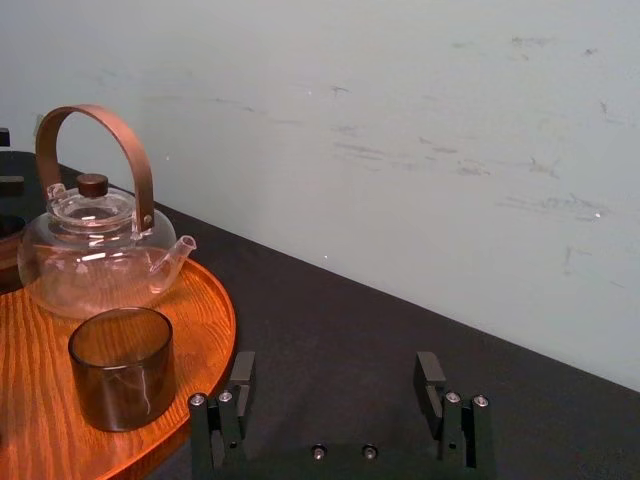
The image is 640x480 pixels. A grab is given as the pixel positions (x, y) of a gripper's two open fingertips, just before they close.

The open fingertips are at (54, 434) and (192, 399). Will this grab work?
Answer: No

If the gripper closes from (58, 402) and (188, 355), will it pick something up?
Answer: Yes

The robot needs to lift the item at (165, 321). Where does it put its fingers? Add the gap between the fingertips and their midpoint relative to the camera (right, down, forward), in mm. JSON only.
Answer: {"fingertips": [[55, 383], [187, 355]], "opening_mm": 86, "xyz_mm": [-140, 87, 280]}

